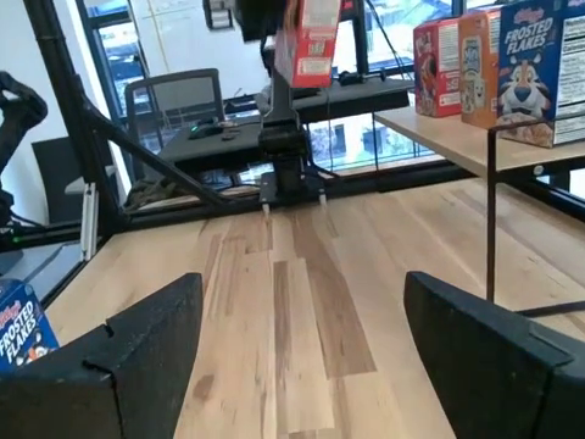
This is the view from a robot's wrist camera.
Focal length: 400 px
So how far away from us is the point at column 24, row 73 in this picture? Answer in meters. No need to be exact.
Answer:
3.22
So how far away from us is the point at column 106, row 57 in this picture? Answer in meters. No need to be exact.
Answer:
3.35
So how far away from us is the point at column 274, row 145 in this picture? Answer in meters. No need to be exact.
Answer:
0.71
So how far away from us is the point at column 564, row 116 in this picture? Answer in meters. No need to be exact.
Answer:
0.32
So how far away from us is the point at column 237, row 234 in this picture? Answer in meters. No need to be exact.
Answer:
0.67
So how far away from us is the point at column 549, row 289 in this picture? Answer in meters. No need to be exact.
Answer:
0.41
